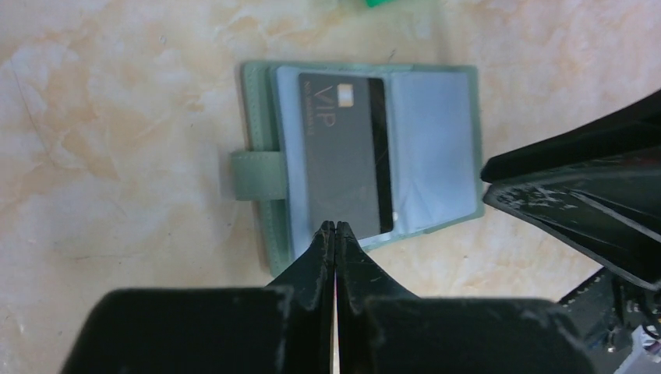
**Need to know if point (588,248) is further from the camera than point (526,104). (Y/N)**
N

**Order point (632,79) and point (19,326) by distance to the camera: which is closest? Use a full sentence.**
Measured from the camera, the closer of point (632,79) and point (19,326) is point (19,326).

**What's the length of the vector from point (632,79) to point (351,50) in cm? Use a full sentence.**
The 3D distance between point (632,79) and point (351,50) comes to 36.1 centimetres.

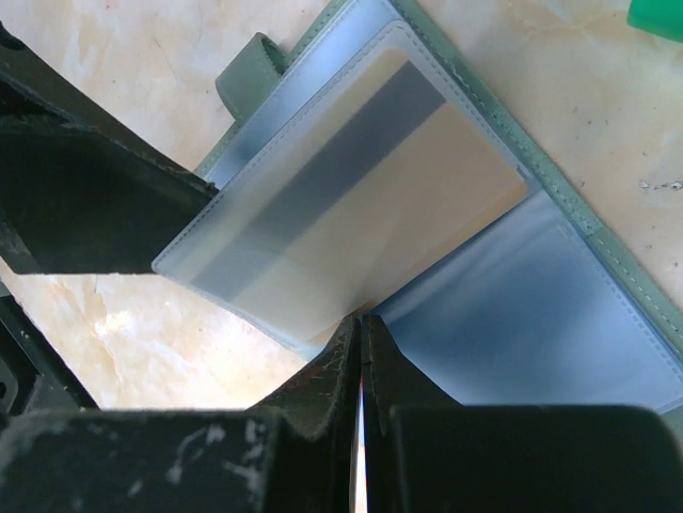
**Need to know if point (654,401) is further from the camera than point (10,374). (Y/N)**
N

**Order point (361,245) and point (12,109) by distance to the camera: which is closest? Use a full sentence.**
Measured from the camera, the closer of point (361,245) and point (12,109) is point (12,109).

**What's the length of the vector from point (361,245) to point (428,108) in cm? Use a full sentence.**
The 3D distance between point (361,245) and point (428,108) comes to 4.2 centimetres.

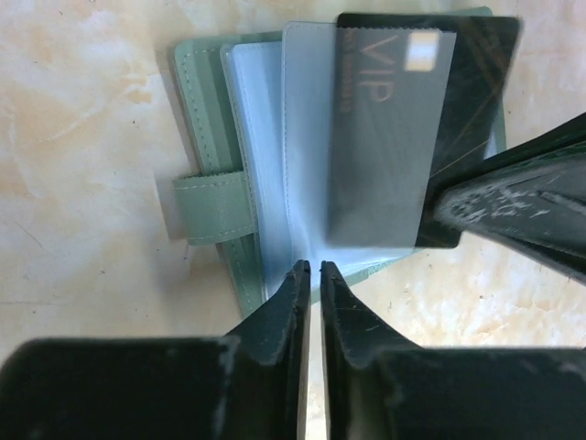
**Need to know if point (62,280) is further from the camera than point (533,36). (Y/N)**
N

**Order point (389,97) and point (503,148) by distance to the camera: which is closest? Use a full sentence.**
Measured from the camera, the closer of point (389,97) and point (503,148) is point (389,97).

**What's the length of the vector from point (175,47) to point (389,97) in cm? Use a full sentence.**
The 3D distance between point (175,47) and point (389,97) comes to 7.0 centimetres.

